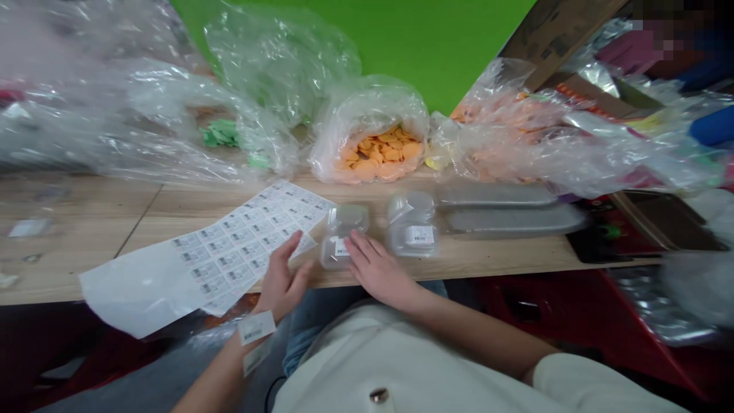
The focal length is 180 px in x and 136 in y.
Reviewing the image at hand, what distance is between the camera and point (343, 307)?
37.7 centimetres

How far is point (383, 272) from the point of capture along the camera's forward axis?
27.3cm

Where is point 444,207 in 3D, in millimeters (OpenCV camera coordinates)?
(163, 7, 403)

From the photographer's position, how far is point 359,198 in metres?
0.440

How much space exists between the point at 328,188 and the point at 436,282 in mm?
418

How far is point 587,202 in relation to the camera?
510mm

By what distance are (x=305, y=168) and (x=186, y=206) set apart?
26.4cm

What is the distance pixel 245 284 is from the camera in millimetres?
315

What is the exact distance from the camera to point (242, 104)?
36.8 centimetres

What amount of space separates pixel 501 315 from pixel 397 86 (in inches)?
51.33

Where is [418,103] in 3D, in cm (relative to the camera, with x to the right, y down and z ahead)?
(9.3, -26.6, 35.5)

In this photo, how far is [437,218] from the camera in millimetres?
398

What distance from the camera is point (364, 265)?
28.0 cm

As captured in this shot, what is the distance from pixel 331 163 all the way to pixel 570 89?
91.5 centimetres

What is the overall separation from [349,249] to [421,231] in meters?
0.130

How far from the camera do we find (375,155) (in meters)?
0.493

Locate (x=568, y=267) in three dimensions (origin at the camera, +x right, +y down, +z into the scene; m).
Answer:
(0.495, 0.206, 0.452)

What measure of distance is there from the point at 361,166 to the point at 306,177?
14.5 cm
